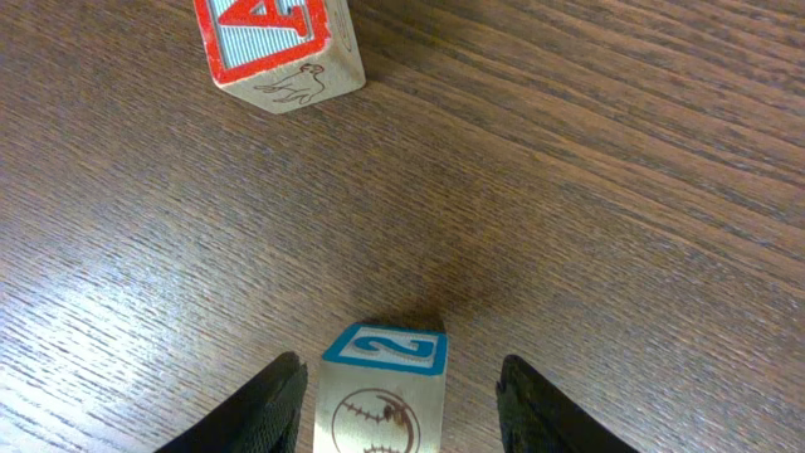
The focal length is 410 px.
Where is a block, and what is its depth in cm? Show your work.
Location: (384, 363)
Edges: (319, 387), (443, 396)
Apparent span = √((443 - 319)² + (396 - 387)²) = 124 px
True span ≈ 2.8 cm
Distance from the camera = focal length × true span / apparent span = 410 × 2.8 / 124 = 9.3 cm
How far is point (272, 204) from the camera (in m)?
0.127
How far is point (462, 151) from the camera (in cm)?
11.6
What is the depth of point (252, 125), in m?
0.126
